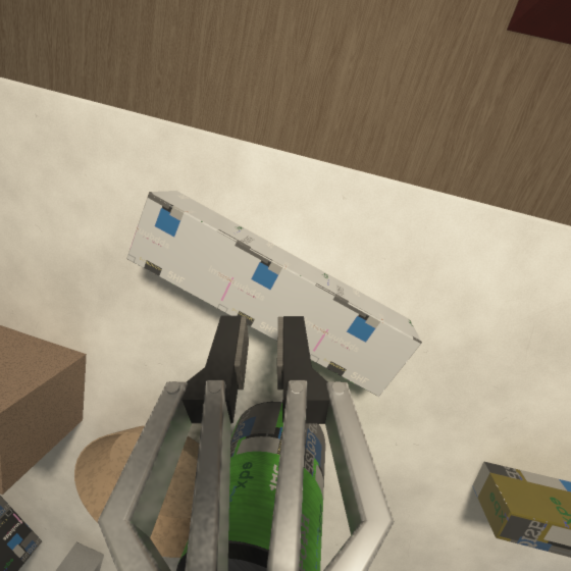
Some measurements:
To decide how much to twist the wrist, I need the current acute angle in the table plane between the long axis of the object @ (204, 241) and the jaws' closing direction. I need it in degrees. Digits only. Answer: 27
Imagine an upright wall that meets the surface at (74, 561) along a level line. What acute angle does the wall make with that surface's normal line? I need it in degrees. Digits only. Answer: 90
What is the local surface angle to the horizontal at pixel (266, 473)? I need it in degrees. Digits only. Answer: 90
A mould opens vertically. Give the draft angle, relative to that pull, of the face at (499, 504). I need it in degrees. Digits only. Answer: 0
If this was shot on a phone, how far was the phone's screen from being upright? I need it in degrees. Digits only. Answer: 70
